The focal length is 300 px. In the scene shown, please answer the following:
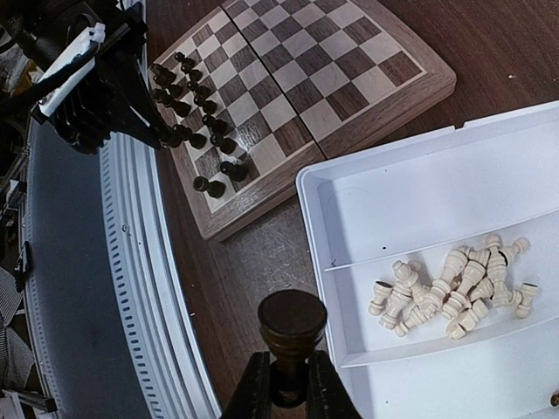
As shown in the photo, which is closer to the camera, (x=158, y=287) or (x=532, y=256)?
(x=532, y=256)

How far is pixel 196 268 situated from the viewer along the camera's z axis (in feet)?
1.028

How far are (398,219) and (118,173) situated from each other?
37.9cm

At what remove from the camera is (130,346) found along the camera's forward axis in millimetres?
337

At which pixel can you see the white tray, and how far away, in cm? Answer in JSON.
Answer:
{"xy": [392, 201], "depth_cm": 24.2}

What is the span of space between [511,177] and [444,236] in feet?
0.268

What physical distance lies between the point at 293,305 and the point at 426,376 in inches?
8.53

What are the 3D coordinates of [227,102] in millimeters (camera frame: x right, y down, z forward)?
(-61, -112, 301)

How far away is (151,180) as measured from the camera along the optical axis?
0.363 meters

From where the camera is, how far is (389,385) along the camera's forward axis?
0.706 ft

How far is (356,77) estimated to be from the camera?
0.248 m

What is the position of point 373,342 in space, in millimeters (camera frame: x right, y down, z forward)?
(76, 116, 229)

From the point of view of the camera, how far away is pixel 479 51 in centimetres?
22.6

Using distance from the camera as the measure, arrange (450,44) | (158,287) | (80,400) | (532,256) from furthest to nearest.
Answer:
1. (80,400)
2. (158,287)
3. (450,44)
4. (532,256)

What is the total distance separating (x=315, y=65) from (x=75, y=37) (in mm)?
212

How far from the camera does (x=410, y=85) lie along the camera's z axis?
0.747ft

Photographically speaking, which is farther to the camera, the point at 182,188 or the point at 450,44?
the point at 182,188

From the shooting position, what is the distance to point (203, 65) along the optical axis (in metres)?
0.326
